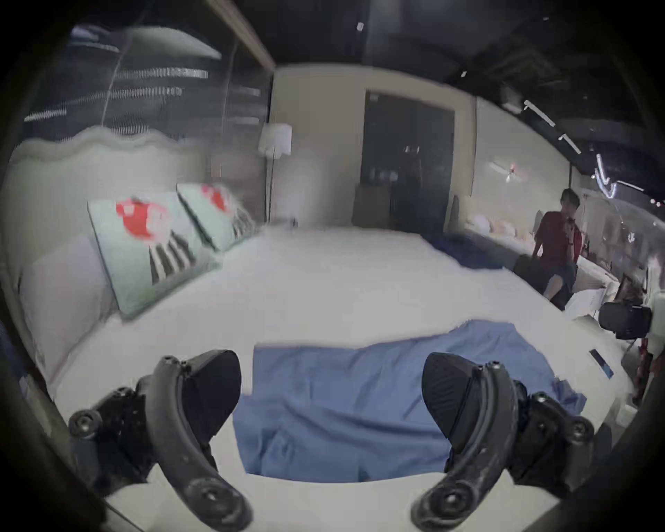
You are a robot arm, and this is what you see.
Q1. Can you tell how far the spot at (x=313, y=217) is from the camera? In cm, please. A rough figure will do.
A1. 283 cm

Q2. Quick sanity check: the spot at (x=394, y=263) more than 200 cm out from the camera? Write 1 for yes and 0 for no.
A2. 0

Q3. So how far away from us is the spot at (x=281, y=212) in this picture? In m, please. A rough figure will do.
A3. 2.78 m

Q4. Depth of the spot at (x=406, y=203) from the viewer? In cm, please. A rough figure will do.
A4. 277 cm

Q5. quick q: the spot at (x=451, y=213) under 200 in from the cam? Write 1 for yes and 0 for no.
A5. 1

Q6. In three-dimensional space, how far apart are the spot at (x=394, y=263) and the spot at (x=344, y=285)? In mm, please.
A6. 301 mm

